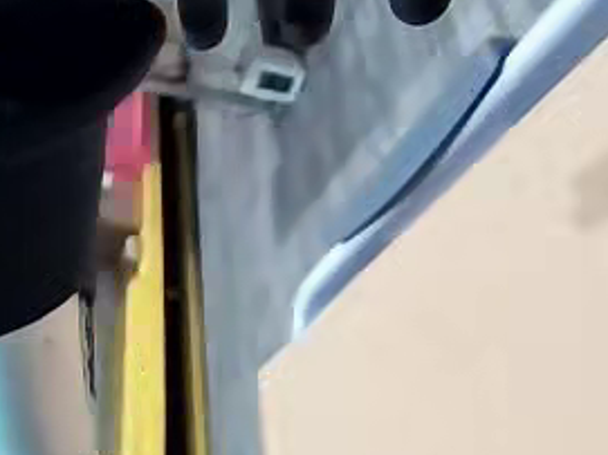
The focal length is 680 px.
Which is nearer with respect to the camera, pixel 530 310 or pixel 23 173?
pixel 23 173

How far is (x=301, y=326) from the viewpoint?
19.88 inches

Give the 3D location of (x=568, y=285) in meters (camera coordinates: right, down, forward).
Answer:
(0.081, 0.017, 0.229)

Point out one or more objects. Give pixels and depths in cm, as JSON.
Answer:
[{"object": "cardboard", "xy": [582, 388], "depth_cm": 22.1}]

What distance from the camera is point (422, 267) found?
29.5 cm

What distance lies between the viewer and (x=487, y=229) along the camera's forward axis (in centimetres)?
26.3

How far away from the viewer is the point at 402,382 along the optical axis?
0.988 feet

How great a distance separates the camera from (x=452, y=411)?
0.270 m

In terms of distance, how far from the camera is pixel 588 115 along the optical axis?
230 millimetres

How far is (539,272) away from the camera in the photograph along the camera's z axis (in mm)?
240

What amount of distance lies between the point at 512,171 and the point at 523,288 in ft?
0.136

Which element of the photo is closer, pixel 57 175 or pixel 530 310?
pixel 57 175

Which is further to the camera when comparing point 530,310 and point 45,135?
point 530,310

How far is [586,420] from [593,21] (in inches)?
6.34

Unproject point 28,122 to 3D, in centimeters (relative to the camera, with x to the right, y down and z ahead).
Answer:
(-2.1, -0.8, 4.9)

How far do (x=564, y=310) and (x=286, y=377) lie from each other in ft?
0.671

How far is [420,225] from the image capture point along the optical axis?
0.299m
